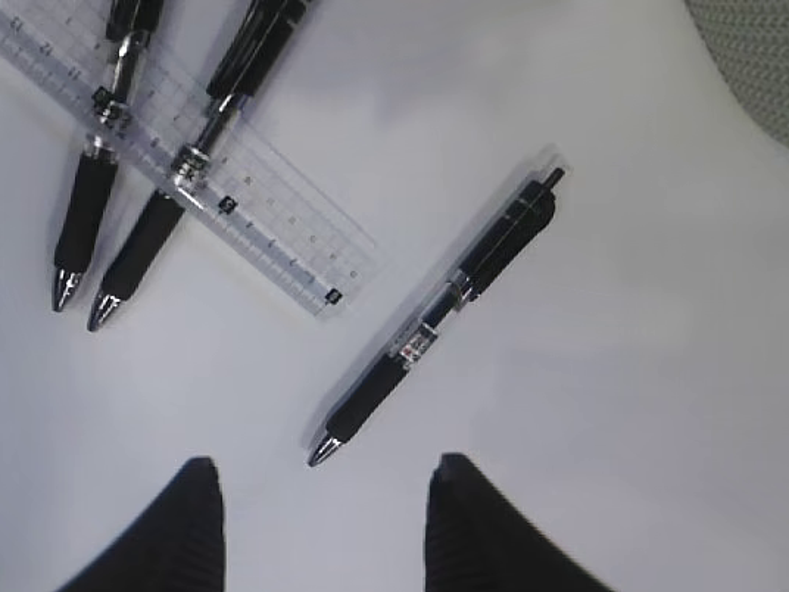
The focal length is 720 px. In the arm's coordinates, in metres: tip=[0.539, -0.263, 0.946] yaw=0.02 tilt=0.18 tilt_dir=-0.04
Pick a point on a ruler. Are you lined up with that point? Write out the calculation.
Ruler: pixel (286, 248)
Going straight down, the gripper lands at: (238, 224)
Gap right in the image ≈ 0.017 m
Gap up in the image ≈ -0.010 m
Image right, in the arm's axes = (cos(yaw), sin(yaw)) = (cos(0.02), sin(0.02)) = (1.000, 0.020)
Image up, in the arm's axes = (-sin(yaw), cos(yaw)) = (-0.020, 1.000)
Move = gap right · image right + gap up · image up = 0.017 · (1.000, 0.020) + (-0.010) · (-0.020, 1.000) = (0.017, -0.010) m
New position = tip + move = (0.539, -0.263) + (0.017, -0.010) = (0.556, -0.273) m
Distance to move = √(0.017² + (-0.010)²) = 0.01972 m
Lined up (within 0.02 m)? 0.01972 < 0.02, so yes
